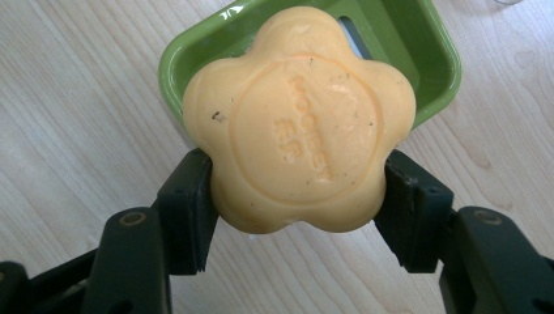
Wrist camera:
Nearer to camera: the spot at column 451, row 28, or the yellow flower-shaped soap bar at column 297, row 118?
yellow flower-shaped soap bar at column 297, row 118
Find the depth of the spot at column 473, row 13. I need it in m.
0.176
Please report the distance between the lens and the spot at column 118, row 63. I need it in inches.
5.8
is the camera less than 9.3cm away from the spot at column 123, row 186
no
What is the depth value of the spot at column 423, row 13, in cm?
12.1
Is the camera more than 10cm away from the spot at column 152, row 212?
no
